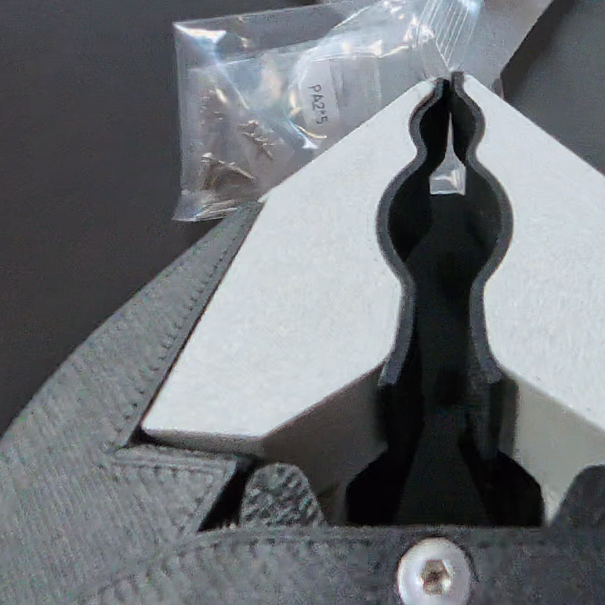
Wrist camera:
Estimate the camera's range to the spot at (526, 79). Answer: 192 mm.
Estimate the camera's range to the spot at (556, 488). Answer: 76 mm.
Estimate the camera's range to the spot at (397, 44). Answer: 143 mm.
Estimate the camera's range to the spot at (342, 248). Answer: 90 mm.
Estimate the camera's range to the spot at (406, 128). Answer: 107 mm.
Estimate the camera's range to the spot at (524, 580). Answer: 54 mm.
